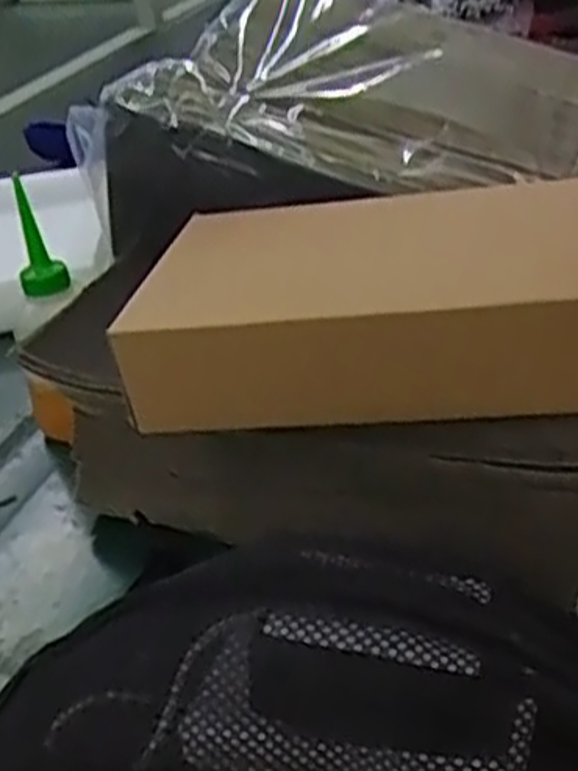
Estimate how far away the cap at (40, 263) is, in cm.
64.3
